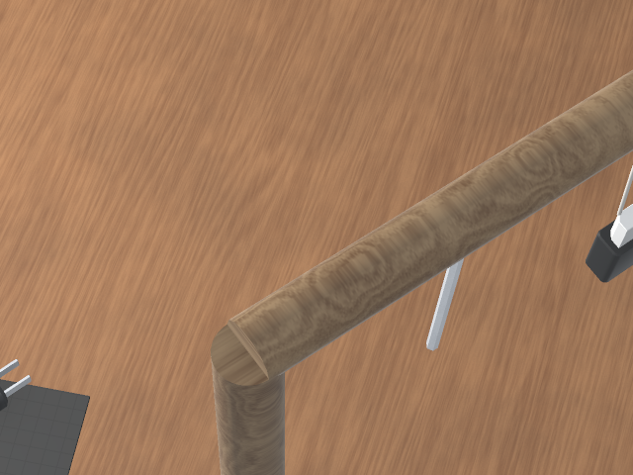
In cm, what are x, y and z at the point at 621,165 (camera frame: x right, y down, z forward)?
(19.0, -4.5, 112.1)

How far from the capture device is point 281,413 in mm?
604

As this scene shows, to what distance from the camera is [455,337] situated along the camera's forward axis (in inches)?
41.78

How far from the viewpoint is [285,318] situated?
0.568m

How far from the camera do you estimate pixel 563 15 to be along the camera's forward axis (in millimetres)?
1176

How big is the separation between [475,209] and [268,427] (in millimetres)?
100

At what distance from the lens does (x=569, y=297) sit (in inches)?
42.34

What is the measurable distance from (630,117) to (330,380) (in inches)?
18.34

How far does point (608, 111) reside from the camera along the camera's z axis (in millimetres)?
607

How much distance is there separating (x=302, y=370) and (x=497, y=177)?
1.544 ft

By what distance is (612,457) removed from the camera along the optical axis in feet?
3.366

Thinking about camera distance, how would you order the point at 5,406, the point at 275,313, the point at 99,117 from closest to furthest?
the point at 275,313 → the point at 5,406 → the point at 99,117

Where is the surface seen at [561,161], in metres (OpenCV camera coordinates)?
(0.082, -0.025, 0.599)

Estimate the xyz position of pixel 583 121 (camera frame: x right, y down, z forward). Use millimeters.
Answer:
(90, -39, 605)

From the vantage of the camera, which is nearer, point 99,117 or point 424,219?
point 424,219

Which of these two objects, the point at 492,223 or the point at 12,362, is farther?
the point at 12,362

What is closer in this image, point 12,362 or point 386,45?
point 12,362

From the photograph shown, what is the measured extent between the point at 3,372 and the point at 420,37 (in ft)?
1.145

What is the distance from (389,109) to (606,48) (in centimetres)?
15.0

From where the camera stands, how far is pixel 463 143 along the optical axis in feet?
3.697

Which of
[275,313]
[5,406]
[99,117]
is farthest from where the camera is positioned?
[99,117]

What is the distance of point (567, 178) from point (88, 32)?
618 millimetres

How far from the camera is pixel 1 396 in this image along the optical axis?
101.8cm
